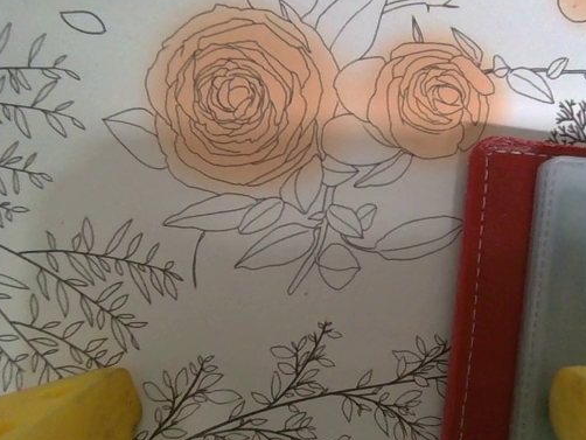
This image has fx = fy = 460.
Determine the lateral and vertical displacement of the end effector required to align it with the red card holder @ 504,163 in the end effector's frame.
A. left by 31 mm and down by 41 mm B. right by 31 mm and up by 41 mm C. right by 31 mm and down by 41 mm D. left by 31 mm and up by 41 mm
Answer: B. right by 31 mm and up by 41 mm
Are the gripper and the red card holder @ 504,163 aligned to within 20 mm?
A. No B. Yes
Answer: A. No
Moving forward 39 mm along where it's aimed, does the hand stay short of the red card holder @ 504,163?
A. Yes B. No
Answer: B. No
